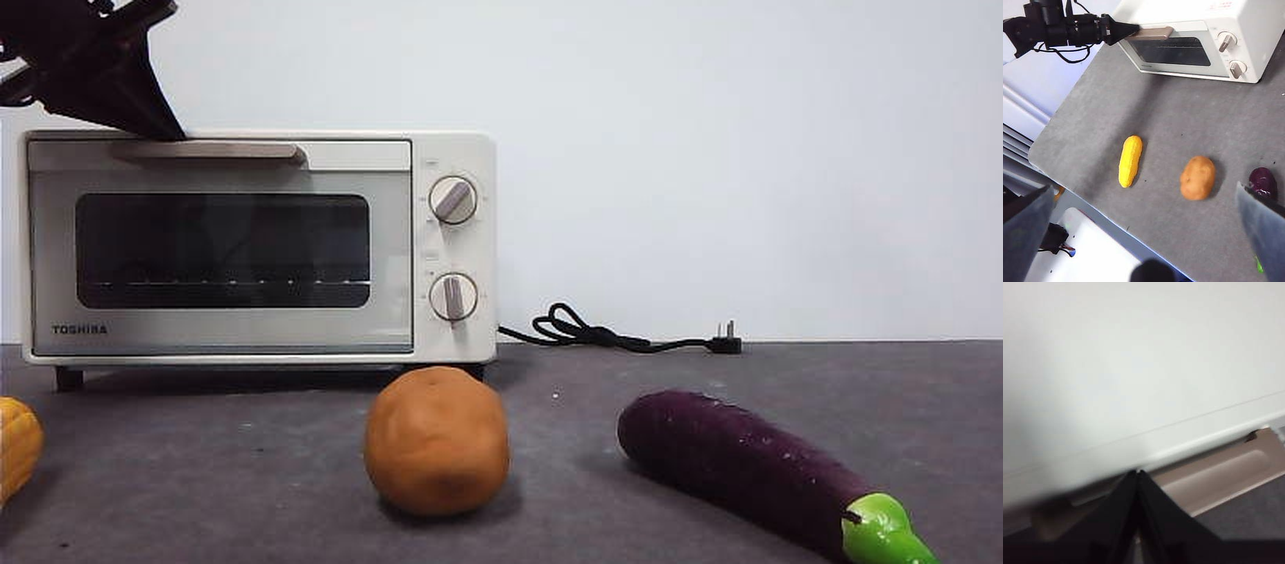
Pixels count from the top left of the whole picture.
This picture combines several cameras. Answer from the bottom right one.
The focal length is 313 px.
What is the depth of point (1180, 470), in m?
0.151
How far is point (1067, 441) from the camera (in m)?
0.129
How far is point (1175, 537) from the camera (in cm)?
7.9
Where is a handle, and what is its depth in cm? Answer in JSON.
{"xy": [1222, 476], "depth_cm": 15.4}
